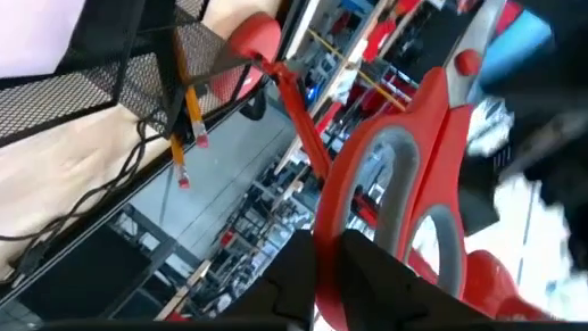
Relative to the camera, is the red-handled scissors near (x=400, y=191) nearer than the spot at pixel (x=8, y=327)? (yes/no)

Yes

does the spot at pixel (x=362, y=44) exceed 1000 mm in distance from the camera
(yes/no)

Yes

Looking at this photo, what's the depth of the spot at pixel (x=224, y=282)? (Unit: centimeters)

412

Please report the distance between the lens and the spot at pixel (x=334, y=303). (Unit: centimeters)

9

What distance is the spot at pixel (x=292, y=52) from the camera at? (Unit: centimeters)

79

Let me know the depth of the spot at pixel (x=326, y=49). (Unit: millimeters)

3841

